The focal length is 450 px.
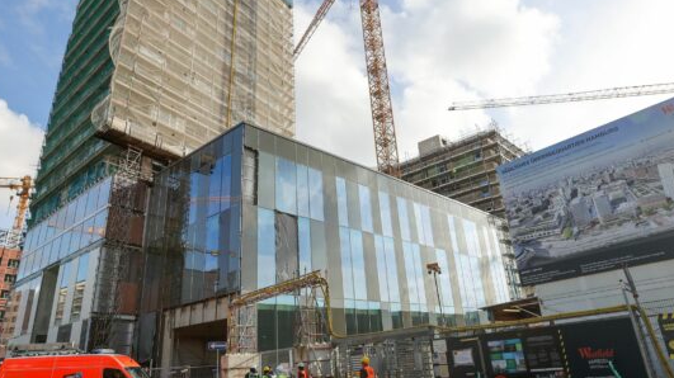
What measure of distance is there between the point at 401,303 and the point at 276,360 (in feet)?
42.7

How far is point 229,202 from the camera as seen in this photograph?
26046mm

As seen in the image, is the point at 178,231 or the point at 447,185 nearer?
the point at 178,231

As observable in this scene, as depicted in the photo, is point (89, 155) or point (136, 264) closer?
point (136, 264)

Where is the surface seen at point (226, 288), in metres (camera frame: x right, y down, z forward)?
(-5.88, 5.35, 24.19)

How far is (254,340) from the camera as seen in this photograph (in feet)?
74.8

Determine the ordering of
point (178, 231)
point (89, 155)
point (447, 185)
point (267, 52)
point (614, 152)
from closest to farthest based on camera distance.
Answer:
point (614, 152) < point (178, 231) < point (89, 155) < point (267, 52) < point (447, 185)

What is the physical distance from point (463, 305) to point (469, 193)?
34999 millimetres

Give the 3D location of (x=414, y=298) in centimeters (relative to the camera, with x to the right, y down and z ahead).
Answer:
(591, 836, 3369)

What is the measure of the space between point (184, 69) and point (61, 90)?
58.3ft

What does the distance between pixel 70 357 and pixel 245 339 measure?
981 cm

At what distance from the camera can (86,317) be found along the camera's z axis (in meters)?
30.9

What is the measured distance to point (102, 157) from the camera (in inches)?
1519

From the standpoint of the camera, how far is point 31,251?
42774 mm

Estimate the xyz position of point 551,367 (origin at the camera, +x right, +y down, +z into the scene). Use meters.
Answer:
(5.50, 4.57, 11.17)

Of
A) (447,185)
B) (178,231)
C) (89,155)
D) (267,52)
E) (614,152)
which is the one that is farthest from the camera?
(447,185)

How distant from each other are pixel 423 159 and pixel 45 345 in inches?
2602

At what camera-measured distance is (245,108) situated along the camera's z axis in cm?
4759

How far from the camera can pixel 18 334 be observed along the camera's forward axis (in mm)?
38771

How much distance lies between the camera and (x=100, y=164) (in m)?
38.8

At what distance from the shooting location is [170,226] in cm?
3075

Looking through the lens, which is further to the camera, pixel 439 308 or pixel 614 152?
pixel 439 308

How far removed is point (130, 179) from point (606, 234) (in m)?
31.7
